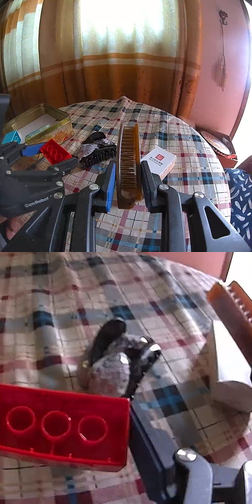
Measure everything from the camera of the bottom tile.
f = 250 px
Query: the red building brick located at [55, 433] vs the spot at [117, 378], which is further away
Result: the spot at [117, 378]
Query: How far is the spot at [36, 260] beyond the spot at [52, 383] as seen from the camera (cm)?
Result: 11.1 cm
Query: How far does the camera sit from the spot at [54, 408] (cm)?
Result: 10.6 cm
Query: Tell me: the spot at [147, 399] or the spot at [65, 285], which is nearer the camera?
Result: the spot at [147, 399]
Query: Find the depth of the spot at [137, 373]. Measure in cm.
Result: 16.1 cm
